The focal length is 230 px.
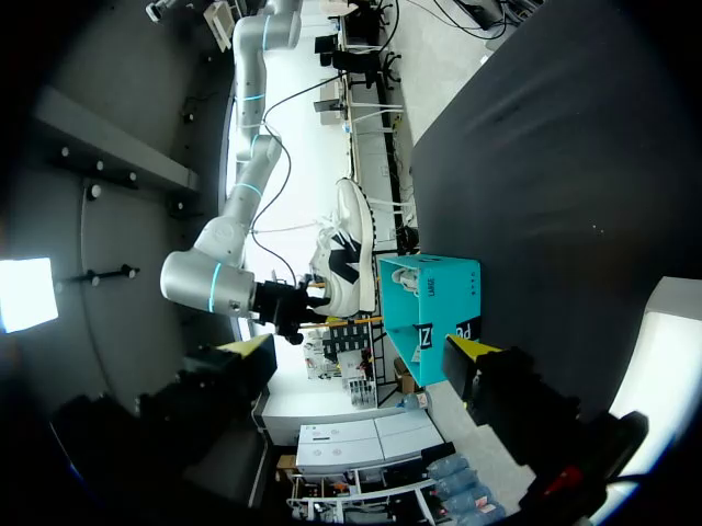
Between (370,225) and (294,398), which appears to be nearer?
(370,225)

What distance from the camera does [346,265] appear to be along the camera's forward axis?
0.446m

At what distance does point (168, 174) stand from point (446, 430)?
14.707 ft

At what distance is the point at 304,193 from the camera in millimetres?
3181

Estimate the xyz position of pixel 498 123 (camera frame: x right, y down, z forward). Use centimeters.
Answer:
(26.6, -25.2, 31.8)

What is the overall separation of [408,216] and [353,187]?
276.5cm

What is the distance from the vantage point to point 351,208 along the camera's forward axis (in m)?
0.442

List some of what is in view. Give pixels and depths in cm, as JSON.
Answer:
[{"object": "sneaker", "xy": [349, 247], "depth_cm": 44.4}, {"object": "shoebox", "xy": [439, 318], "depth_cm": 45.9}]

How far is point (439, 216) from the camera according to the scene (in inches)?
25.72

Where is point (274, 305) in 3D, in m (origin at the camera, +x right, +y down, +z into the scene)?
(-0.153, 0.089, 0.409)

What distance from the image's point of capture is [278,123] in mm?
3076

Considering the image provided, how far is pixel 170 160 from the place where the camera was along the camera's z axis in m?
1.880

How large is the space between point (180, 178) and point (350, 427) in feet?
13.268

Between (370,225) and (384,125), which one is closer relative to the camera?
(370,225)

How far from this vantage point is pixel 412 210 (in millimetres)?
2923

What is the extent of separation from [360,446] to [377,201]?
325.2cm

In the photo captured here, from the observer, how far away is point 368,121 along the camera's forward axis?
3.193 metres

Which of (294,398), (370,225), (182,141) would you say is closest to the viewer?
(370,225)
